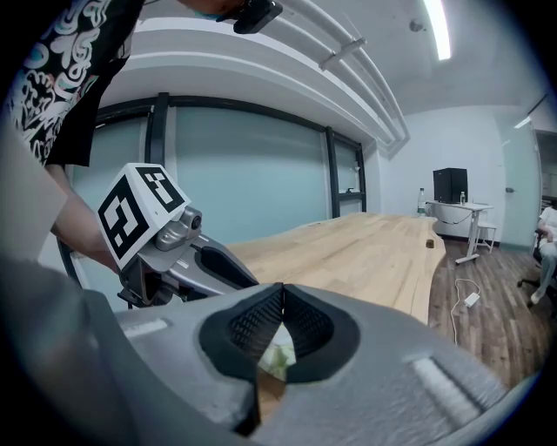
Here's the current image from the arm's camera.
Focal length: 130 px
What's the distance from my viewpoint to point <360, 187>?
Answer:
The distance between the lens and point <360, 187> is 2.079 m.
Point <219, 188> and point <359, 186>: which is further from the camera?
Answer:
Of point <219, 188> and point <359, 186>, the more remote from the camera is point <359, 186>.
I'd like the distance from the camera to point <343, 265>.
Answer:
In camera coordinates, point <343, 265> has a depth of 0.354 m.
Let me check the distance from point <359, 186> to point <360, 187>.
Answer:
A straight line from point <359, 186> to point <360, 187> would be 0.022 m long.
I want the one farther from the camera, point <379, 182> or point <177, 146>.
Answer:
Depth comparison of point <379, 182> and point <177, 146>: the farther is point <379, 182>.
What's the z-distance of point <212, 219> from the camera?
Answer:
The distance between the lens and point <212, 219> is 0.924 m.
